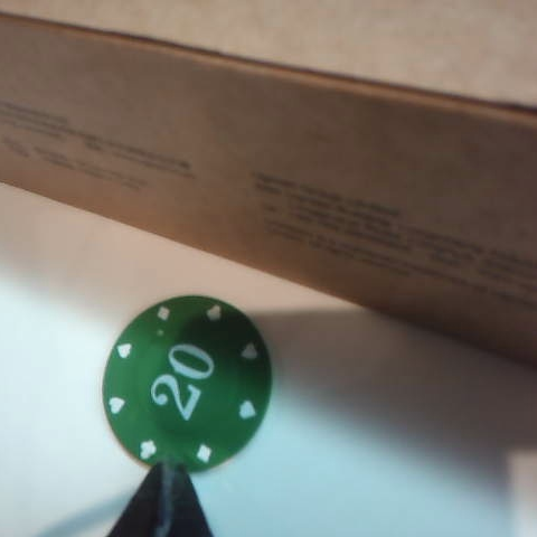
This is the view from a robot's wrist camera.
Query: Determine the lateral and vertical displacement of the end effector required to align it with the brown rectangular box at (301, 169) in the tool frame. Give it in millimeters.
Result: The gripper should go 21 millimeters right and 55 millimeters up.
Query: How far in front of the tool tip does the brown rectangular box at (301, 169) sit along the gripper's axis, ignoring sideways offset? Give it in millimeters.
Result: That'd be 8 millimeters.
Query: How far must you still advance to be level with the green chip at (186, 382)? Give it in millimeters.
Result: Approximately 21 millimeters.
